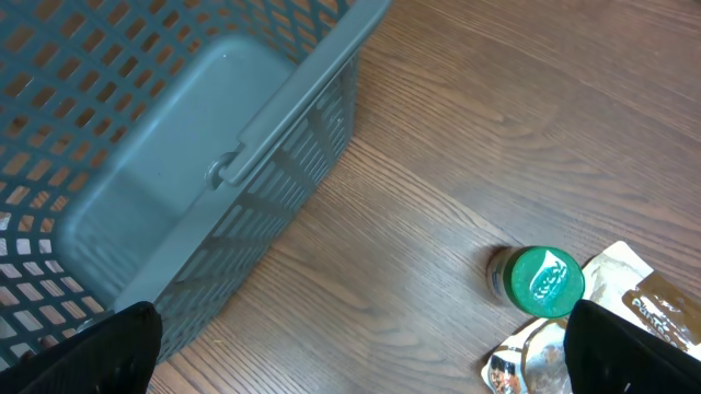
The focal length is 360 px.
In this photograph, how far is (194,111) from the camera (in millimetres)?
442

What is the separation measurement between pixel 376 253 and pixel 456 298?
10.5cm

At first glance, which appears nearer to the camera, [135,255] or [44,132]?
[44,132]

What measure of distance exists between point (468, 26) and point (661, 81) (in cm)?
24.2

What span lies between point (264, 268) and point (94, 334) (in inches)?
14.60

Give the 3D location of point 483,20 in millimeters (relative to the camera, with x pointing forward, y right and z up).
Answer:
(463, 173, 234)

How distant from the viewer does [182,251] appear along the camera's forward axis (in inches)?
6.94

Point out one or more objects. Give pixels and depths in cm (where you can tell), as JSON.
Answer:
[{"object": "grey mesh basket", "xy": [219, 142]}, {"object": "jar", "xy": [543, 280], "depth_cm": 32.0}]

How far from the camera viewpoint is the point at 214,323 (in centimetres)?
42.8

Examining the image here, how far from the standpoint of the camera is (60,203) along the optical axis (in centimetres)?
40.2

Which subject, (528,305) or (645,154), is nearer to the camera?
(528,305)

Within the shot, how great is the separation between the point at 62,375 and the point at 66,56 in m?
0.37

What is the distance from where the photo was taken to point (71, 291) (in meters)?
0.37

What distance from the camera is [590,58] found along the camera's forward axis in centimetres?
44.2

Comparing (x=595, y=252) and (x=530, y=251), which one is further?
(x=595, y=252)

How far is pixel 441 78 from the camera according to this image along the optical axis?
45.5 centimetres

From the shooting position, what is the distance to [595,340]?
0.276ft

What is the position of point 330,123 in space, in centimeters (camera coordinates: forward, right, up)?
(29.8, -1.8, 6.3)
